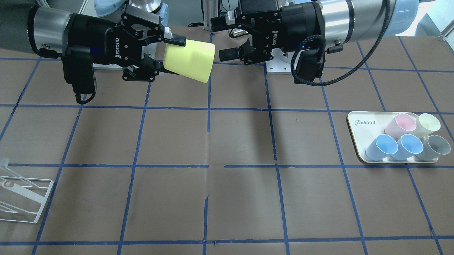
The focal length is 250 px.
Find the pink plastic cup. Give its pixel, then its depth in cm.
(402, 124), 92.0 cm
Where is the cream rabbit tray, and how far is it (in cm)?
(365, 126), 95.4 cm
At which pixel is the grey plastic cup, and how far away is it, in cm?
(433, 146), 88.1 cm
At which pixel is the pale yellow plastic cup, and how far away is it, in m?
(426, 124), 0.922 m
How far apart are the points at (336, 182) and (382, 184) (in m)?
0.160
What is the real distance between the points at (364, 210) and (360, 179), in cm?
10.8
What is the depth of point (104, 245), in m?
0.715
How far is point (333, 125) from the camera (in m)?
0.957
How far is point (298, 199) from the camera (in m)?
0.811
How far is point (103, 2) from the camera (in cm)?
89.2
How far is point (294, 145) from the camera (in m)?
0.905
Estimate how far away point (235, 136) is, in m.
0.915
